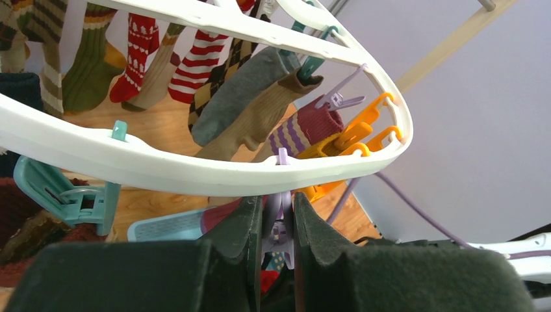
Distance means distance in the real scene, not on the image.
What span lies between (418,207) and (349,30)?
1.940ft

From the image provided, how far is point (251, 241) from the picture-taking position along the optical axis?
81mm

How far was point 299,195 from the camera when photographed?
0.129 meters

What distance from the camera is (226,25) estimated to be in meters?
0.193

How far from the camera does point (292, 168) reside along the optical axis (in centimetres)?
12.3

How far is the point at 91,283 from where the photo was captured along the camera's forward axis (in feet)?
0.103

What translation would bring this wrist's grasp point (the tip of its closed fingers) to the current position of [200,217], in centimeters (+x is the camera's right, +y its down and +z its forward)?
(-14.8, 9.0, 36.9)

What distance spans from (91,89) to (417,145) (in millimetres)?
804

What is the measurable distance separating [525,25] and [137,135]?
882 millimetres

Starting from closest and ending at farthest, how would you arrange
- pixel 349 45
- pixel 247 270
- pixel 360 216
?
pixel 247 270, pixel 349 45, pixel 360 216

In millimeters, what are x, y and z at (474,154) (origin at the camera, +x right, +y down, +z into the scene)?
(501, -12, 718)

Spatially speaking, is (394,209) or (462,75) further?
(394,209)

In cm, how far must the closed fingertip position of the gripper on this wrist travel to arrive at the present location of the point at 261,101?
19.6

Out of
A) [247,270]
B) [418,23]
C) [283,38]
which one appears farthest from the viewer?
[418,23]

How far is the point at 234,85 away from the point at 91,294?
0.332m

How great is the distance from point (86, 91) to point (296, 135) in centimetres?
41.0

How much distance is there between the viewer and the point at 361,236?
82.8 centimetres

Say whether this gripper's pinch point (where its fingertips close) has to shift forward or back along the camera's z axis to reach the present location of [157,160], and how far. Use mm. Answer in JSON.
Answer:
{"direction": "back", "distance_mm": 57}

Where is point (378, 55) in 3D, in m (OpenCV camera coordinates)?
(0.294, -0.311, 0.839)

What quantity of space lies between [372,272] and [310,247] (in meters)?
0.042

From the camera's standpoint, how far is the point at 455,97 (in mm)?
722

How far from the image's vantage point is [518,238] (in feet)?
1.458

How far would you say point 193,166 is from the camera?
0.322 feet

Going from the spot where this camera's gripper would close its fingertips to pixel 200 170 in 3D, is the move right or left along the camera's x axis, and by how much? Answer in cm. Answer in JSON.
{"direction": "left", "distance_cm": 2.8}

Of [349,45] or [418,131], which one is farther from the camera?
[418,131]

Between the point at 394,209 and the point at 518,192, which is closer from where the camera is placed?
the point at 518,192

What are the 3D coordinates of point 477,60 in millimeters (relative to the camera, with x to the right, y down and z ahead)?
(479, -241, 675)
